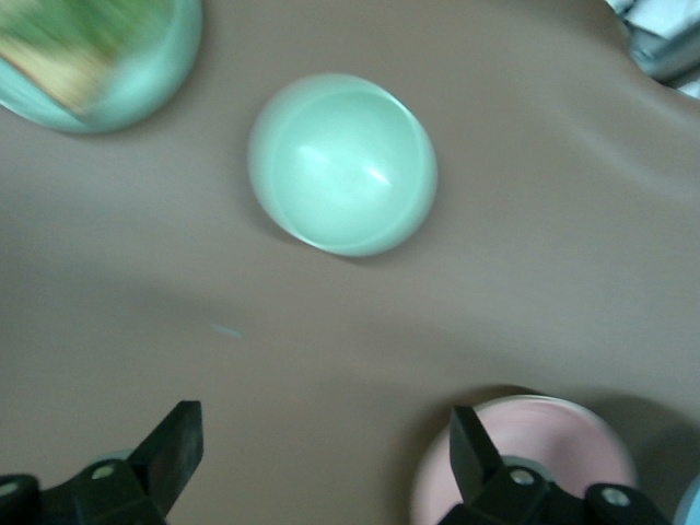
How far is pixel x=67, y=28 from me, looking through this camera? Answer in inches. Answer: 13.1
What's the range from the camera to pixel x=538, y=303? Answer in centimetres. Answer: 39.6
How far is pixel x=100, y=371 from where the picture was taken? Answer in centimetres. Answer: 36.8
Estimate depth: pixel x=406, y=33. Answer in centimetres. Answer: 38.5
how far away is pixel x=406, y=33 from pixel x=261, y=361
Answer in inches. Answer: 12.8
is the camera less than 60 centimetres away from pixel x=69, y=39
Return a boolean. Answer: True
